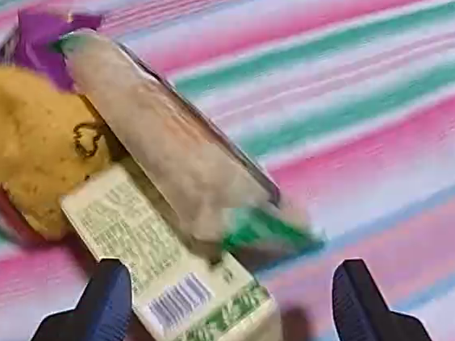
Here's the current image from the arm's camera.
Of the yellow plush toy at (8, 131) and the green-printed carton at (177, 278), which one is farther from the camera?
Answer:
yellow plush toy
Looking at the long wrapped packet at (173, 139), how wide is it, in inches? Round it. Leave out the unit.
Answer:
1
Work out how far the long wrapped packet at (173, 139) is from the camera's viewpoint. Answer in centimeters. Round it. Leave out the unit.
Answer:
14
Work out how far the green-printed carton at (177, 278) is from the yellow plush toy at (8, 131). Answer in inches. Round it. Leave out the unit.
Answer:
3
